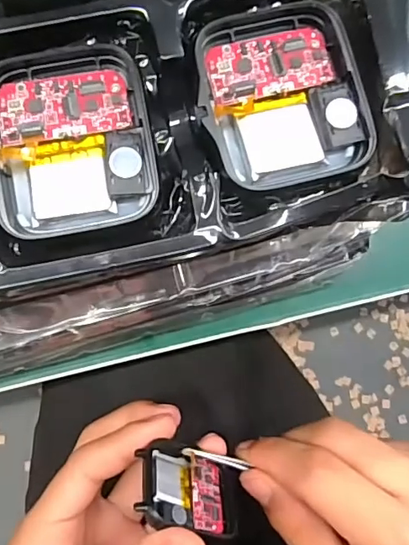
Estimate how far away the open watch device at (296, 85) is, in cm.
11.8
